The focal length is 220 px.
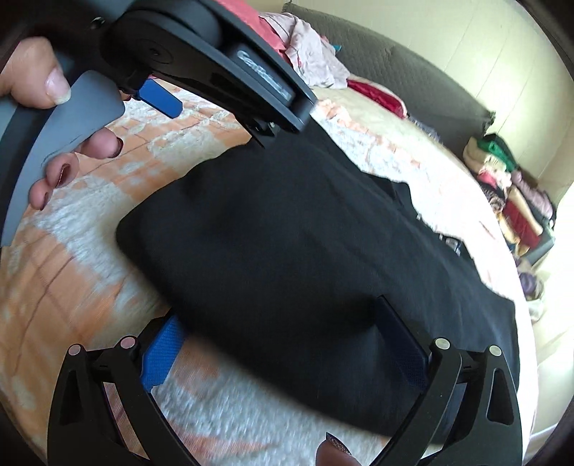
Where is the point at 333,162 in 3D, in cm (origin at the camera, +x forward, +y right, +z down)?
(19.1, 4.4, -6.7)

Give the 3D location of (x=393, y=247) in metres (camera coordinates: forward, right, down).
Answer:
(0.147, 0.079, 0.009)

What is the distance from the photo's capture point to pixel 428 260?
6.31 inches

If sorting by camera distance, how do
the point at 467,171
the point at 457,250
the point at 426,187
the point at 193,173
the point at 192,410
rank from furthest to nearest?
the point at 467,171 > the point at 426,187 > the point at 457,250 > the point at 193,173 > the point at 192,410

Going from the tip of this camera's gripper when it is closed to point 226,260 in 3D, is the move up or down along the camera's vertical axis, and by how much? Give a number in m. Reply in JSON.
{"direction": "up", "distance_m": 0.024}

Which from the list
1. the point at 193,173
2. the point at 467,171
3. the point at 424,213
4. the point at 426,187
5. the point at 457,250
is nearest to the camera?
the point at 193,173

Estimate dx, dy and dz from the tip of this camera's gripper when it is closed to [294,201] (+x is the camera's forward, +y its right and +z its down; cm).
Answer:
(0.8, 0.5, -5.8)

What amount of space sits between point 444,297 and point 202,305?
0.172 m

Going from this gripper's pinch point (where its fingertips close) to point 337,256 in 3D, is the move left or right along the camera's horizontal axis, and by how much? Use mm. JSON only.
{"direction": "right", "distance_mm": 28}

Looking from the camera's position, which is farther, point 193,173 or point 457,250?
point 457,250

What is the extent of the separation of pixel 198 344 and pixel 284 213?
85mm

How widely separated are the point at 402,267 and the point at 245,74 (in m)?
0.147

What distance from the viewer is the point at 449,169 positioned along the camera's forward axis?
71.7cm

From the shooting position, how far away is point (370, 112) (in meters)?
0.735

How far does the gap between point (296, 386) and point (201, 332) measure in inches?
1.98

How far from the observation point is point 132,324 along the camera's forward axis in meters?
0.082

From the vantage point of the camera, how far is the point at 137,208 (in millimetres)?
103

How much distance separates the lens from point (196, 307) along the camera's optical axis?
87 mm

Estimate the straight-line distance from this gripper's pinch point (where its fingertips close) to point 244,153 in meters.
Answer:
0.103

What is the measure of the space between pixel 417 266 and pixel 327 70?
87.9cm

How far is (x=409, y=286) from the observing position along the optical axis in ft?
0.426

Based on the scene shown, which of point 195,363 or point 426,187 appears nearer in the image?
point 195,363

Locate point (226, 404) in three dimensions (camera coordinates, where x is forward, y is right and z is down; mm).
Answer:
(76, -27, 77)

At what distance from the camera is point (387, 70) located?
129.8 centimetres

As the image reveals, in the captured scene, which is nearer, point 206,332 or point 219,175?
point 206,332

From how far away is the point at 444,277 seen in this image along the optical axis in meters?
0.155

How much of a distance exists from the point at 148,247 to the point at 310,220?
9.2 centimetres
